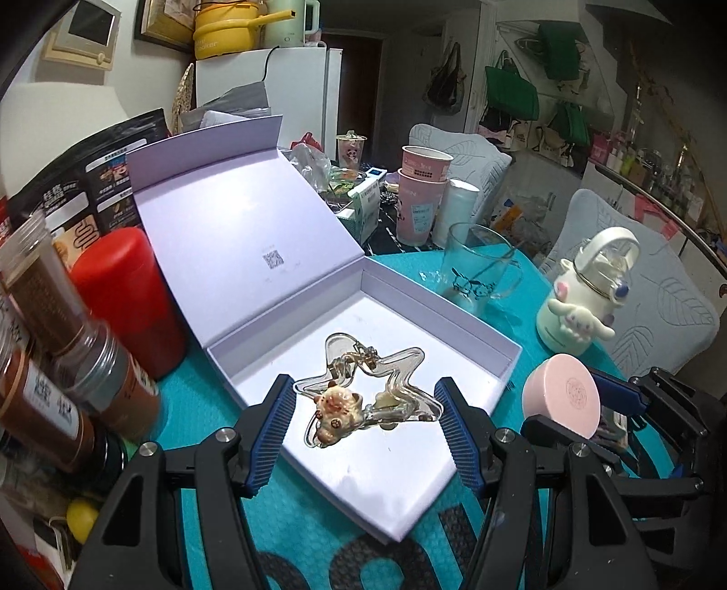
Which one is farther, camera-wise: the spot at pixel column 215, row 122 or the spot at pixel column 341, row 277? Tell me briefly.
The spot at pixel column 215, row 122.

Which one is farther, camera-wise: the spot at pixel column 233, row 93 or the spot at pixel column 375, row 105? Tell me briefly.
The spot at pixel column 375, row 105.

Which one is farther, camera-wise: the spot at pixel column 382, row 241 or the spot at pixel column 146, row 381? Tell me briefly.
The spot at pixel column 382, row 241.

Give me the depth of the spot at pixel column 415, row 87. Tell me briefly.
Maybe 2149mm.

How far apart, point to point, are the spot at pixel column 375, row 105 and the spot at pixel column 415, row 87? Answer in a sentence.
I get 1109mm.

